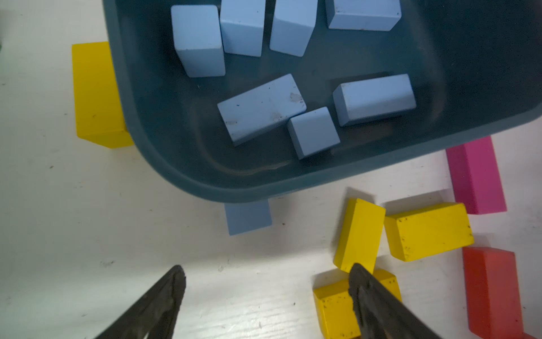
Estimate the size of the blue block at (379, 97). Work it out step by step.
Physical span ≈ 6.3 cm
Edges: (335, 106), (412, 91)
Span in the image = √((412 − 335)² + (106 − 91)²) = 78 px
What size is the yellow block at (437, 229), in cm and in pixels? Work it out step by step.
Physical span ≈ 6.3 cm
Edges: (388, 241), (468, 222)
Span in the image = √((468 − 388)² + (241 − 222)²) = 82 px
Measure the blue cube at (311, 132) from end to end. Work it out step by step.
Physical span ≈ 3.3 cm
Edges: (292, 140), (333, 124)
Span in the image = √((333 − 292)² + (140 − 124)²) = 44 px
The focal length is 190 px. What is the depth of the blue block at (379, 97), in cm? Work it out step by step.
Distance from the camera = focal length × physical span ÷ span in the image = 190 × 6.3 ÷ 78 = 15.3 cm
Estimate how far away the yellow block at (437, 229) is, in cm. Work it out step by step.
Distance from the camera = focal length × physical span ÷ span in the image = 190 × 6.3 ÷ 82 = 14.6 cm
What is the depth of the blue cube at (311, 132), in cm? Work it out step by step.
Distance from the camera = focal length × physical span ÷ span in the image = 190 × 3.3 ÷ 44 = 14.2 cm
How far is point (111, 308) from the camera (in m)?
0.127
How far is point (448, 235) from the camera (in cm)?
14.4
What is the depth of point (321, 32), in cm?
16.9
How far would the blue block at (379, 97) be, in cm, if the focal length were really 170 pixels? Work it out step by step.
Distance from the camera = focal length × physical span ÷ span in the image = 170 × 6.3 ÷ 78 = 13.7 cm
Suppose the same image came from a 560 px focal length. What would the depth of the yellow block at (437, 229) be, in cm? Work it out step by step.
Distance from the camera = focal length × physical span ÷ span in the image = 560 × 6.3 ÷ 82 = 43.0 cm
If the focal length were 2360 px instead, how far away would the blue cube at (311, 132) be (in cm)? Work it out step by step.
Distance from the camera = focal length × physical span ÷ span in the image = 2360 × 3.3 ÷ 44 = 177.0 cm
